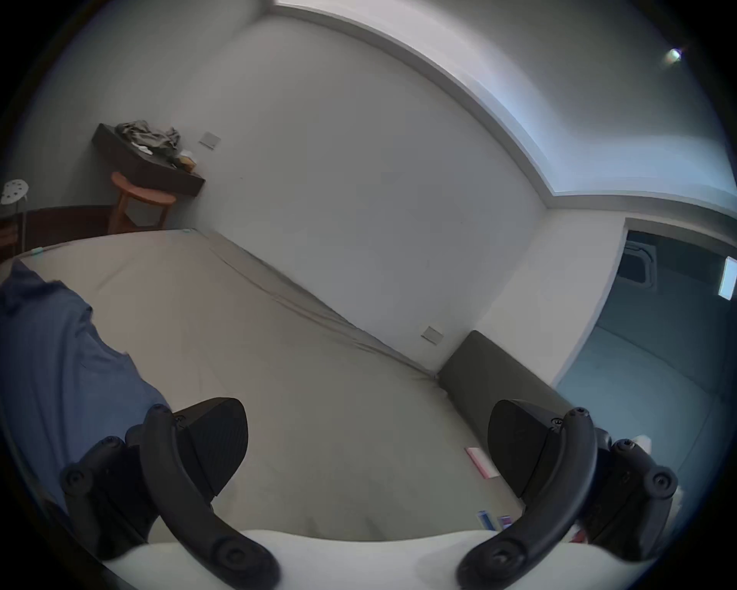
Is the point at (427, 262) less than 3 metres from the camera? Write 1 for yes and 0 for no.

1

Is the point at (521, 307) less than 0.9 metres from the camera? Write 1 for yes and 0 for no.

0

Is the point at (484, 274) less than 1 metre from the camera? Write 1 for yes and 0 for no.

0

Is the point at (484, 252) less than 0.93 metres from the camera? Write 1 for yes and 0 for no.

0

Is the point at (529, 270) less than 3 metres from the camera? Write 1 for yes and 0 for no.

1

